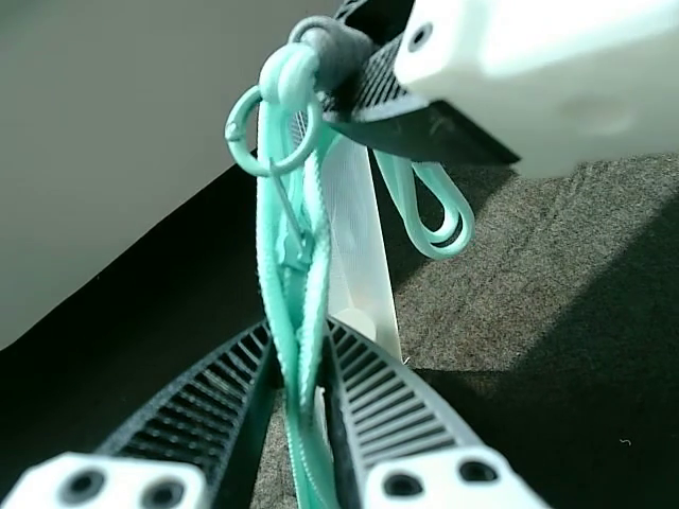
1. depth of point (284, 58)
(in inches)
roughly 4.7 inches
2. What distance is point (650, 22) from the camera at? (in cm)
roughly 7.2 centimeters
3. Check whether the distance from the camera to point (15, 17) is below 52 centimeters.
yes
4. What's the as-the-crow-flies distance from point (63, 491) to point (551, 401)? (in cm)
roughly 26.7 centimeters
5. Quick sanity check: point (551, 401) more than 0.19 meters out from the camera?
yes
